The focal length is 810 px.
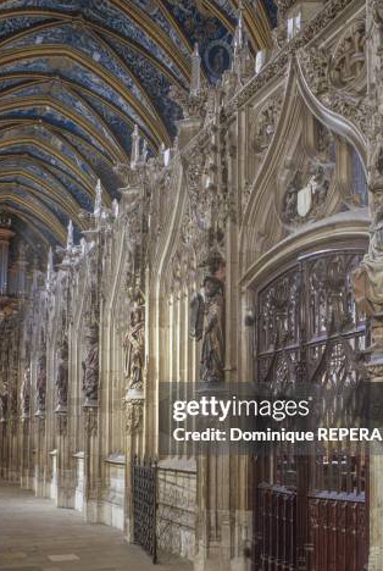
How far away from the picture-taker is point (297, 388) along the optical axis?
28.7 ft

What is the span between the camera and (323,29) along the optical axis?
8.25m

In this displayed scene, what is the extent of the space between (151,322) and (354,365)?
5.79 m

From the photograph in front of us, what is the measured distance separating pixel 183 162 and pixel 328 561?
6159 mm

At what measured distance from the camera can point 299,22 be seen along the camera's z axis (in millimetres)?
8735

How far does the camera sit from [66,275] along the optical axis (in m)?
21.1

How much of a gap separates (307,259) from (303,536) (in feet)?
9.48

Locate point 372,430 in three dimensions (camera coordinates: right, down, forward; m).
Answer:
(1.45, 1.16, 6.41)

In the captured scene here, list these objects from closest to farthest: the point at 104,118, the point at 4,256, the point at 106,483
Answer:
1. the point at 106,483
2. the point at 104,118
3. the point at 4,256

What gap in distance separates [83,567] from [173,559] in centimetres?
129

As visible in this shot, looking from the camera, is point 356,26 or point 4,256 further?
point 4,256

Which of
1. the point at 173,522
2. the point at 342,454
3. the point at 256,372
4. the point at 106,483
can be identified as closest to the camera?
the point at 342,454

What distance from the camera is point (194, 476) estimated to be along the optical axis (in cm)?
1073

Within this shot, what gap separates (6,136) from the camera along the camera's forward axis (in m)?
26.4

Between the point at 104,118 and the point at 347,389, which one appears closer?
the point at 347,389

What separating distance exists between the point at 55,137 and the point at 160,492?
16.3 meters

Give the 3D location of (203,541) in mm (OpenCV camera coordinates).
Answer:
(136, 3008, 9453)

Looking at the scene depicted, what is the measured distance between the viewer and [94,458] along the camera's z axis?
15995mm

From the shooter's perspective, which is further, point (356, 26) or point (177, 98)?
point (177, 98)

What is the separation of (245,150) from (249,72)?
105 cm

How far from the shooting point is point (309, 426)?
335 inches

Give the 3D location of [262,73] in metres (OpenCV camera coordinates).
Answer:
(0.84, -2.48, 9.45)

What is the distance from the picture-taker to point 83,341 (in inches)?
749
